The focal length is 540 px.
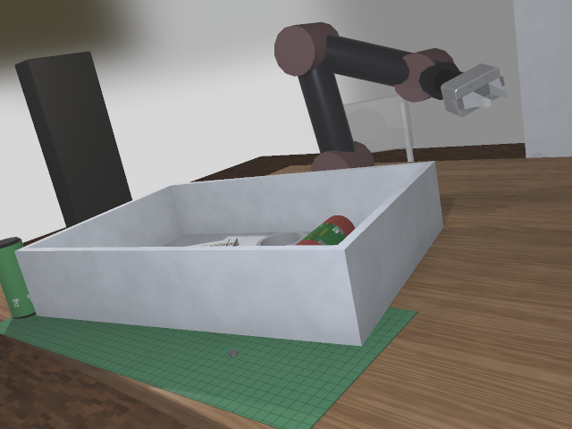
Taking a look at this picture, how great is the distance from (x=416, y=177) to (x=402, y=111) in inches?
66.68

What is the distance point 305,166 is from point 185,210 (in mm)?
637

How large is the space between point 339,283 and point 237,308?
0.157 meters

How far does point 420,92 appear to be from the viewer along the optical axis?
3.556 feet

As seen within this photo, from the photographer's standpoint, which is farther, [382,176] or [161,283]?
[382,176]

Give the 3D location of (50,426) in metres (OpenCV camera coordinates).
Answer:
(-0.858, 0.774, 1.980)

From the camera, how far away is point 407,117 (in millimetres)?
2464

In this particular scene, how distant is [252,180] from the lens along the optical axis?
110.1cm

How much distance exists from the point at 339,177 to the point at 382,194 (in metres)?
0.086

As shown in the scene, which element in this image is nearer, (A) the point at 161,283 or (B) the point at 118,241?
(A) the point at 161,283

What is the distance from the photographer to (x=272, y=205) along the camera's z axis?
109.7cm

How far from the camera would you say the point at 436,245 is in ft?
2.894

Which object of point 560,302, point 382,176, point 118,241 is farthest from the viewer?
point 118,241

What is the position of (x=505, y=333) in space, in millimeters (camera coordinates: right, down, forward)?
(240, 130, 594)

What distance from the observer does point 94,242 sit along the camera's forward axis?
3.365 feet

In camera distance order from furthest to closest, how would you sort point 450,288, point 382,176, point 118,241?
point 118,241
point 382,176
point 450,288

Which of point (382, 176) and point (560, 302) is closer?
point (560, 302)

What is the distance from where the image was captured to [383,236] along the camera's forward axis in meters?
0.701

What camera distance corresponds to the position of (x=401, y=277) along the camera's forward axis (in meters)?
0.754

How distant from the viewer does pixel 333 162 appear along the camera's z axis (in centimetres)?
109.5

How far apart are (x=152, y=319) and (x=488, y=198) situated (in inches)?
26.56

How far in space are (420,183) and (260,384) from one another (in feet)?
1.375

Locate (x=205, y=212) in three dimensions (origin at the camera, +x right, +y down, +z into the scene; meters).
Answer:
(-0.177, -0.005, 1.189)
